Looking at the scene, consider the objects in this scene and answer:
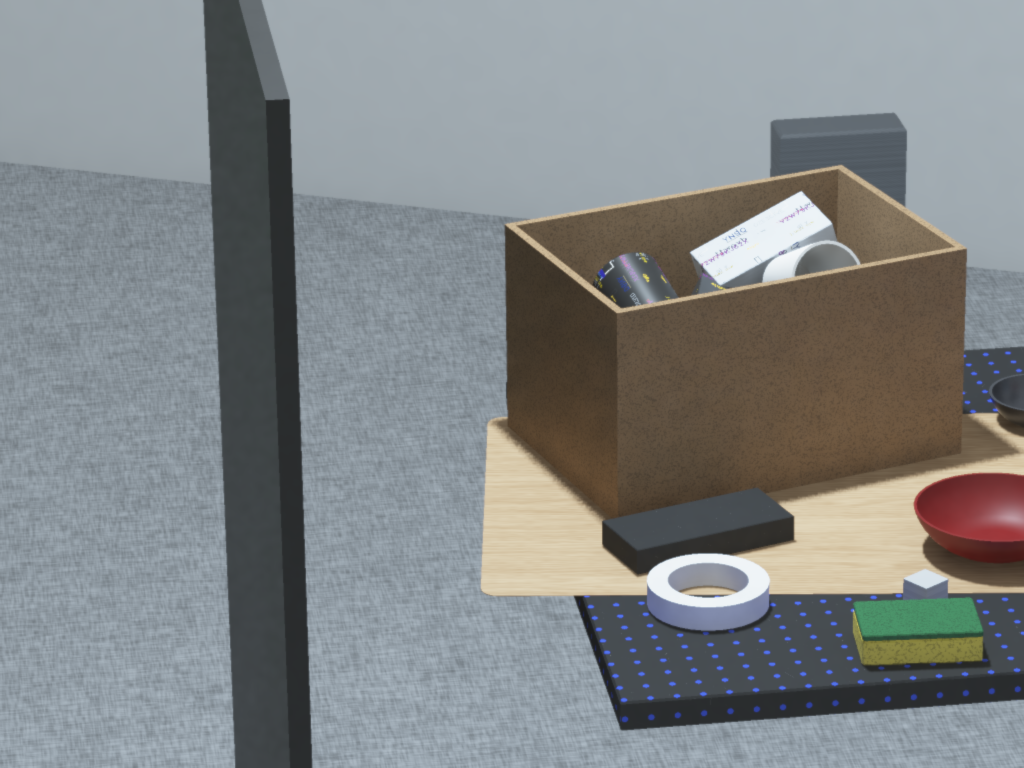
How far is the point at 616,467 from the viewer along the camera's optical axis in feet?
14.238

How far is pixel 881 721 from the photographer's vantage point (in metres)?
5.924

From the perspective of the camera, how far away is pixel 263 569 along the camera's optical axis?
163.77 inches

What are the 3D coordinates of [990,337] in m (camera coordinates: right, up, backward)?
(0.756, 0.073, -7.119)

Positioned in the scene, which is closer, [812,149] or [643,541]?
[643,541]

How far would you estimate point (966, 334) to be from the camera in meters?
7.131

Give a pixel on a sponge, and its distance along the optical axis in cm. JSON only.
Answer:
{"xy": [917, 631], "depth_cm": 406.9}

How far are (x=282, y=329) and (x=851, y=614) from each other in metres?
0.672

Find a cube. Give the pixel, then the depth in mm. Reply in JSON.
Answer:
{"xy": [925, 586], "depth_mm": 4159}

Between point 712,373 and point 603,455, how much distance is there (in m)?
0.133

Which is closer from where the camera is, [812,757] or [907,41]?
[812,757]

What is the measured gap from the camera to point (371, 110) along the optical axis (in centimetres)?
763.8

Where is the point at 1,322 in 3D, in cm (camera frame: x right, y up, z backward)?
(-81.9, 9.9, -722.8)

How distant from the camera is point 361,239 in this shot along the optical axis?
7.544m

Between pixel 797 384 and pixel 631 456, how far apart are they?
0.604 feet

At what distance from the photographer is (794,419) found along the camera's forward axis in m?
4.403

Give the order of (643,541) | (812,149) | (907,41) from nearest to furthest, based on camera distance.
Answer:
(643,541)
(812,149)
(907,41)

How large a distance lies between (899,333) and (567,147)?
3160 millimetres

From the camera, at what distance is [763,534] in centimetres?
430.2
